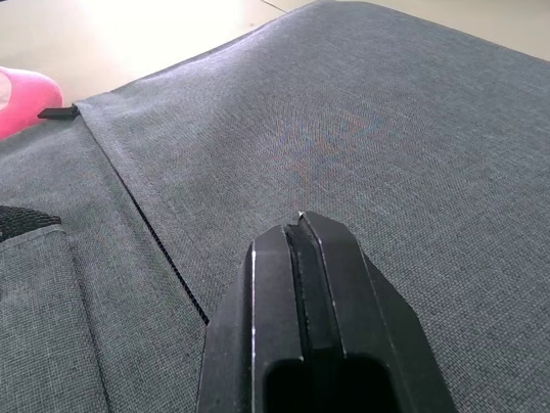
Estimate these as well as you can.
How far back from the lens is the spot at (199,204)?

12.9 centimeters

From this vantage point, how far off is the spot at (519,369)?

8.4 centimeters

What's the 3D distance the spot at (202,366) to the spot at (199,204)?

7.2 centimeters

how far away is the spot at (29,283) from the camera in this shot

10.6 centimeters

